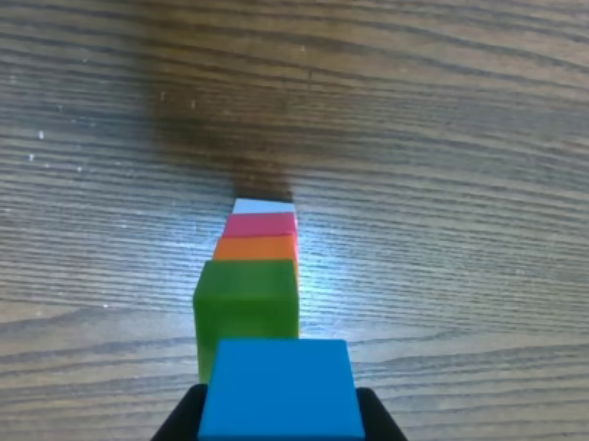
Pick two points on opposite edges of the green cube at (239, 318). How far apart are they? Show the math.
Actual span ≈ 2.6 cm
Edges: (195, 322), (298, 313)
Apparent span = √((298 - 195)² + (322 - 313)²) = 103 px
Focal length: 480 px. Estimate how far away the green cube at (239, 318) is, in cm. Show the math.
Depth = focal length · actual span / apparent span = 480 · 2.6 / 103 = 12.1 cm
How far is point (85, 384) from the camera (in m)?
0.24
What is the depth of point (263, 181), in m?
0.21
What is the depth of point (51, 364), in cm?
23.7
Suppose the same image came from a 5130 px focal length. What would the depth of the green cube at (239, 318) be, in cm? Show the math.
Depth = focal length · actual span / apparent span = 5130 · 2.6 / 103 = 129.5 cm
